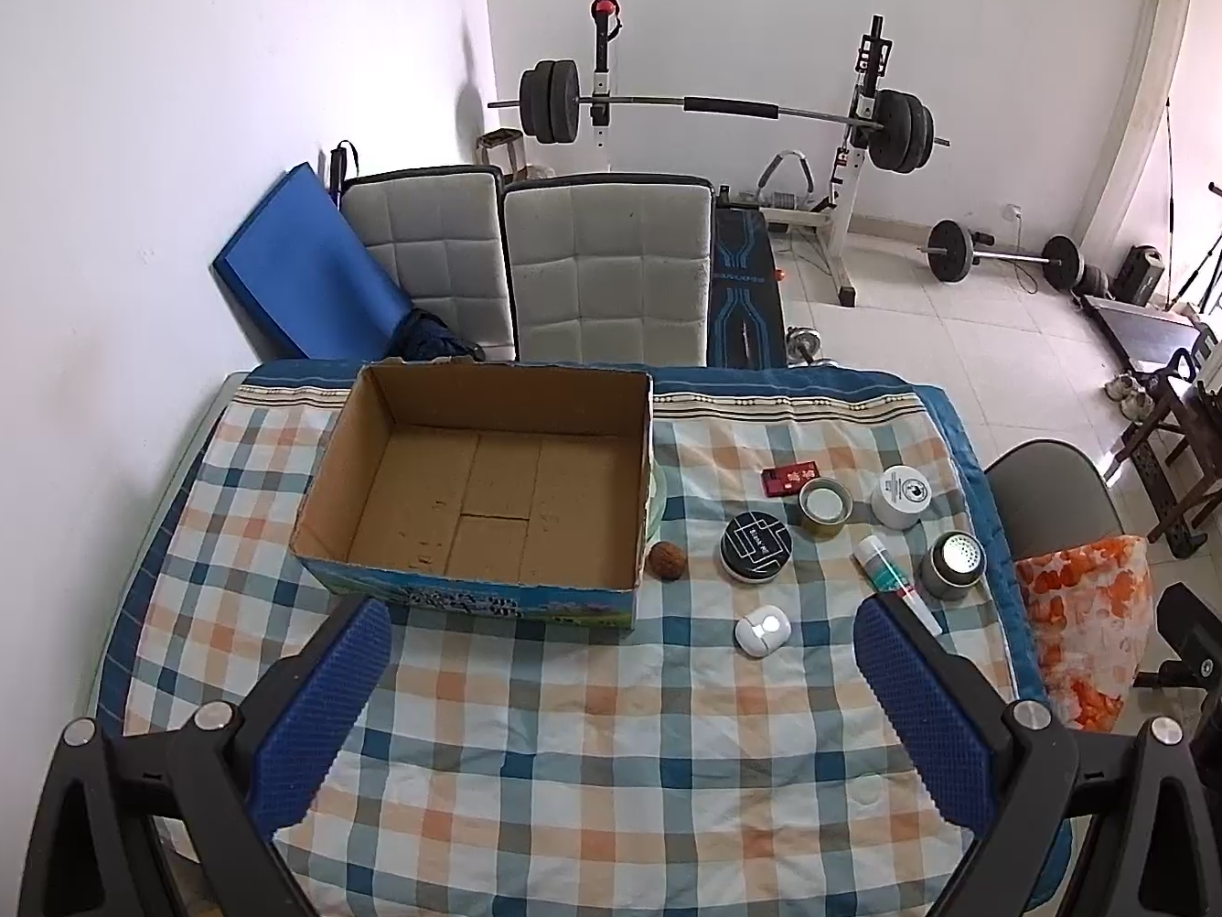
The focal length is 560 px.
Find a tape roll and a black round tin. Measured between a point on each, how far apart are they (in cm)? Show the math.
Tape roll: pixel (823, 507), depth ≈ 58.6 cm
Black round tin: pixel (754, 544), depth ≈ 55.2 cm
Offset in the image plane ≈ 9.3 cm
Depth offset = 58.6 − 55.2 = 3.4 cm
Straight-line distance = √(offset in the image plane² + depth offset²) = √(9.3² + 3.4²) = 9.9 cm
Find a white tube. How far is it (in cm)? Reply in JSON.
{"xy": [892, 576], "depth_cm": 51.8}
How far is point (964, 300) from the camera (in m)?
2.054
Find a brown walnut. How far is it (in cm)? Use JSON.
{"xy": [669, 562], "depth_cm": 54.7}
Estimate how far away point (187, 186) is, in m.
0.599
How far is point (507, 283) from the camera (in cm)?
102.4
